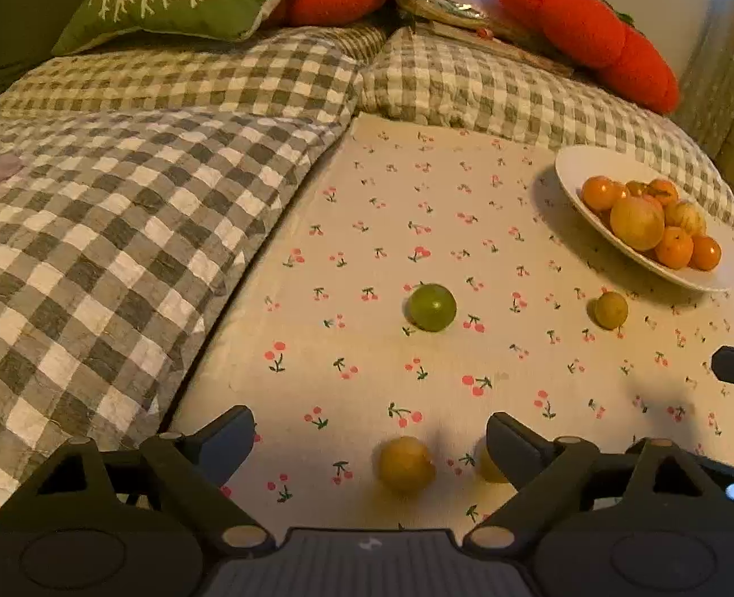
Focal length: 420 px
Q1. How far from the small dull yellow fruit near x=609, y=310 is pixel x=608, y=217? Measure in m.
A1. 0.109 meters.

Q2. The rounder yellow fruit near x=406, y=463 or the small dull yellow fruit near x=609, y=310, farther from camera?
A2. The small dull yellow fruit.

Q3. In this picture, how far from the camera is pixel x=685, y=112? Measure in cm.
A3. 166.8 centimeters.

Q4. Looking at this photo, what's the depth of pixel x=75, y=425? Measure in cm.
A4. 14.0 centimeters.

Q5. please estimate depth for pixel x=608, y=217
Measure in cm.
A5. 31.9 centimeters.

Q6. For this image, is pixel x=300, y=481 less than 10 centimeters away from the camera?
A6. No.

